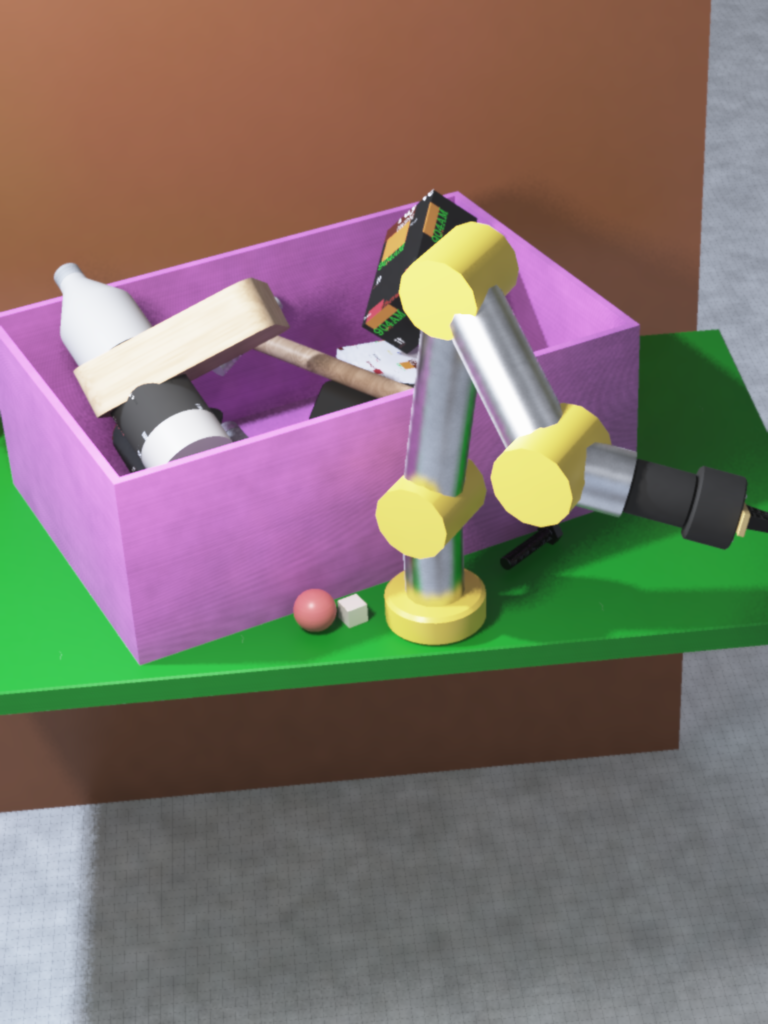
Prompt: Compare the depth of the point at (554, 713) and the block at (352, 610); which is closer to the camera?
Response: The block at (352, 610)

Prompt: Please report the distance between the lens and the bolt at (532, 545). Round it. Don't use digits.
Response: Two hundred twenty centimetres

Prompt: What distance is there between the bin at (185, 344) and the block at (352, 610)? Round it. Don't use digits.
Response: Thirty-two centimetres

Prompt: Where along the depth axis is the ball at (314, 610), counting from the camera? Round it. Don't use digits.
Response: Two hundred nine centimetres

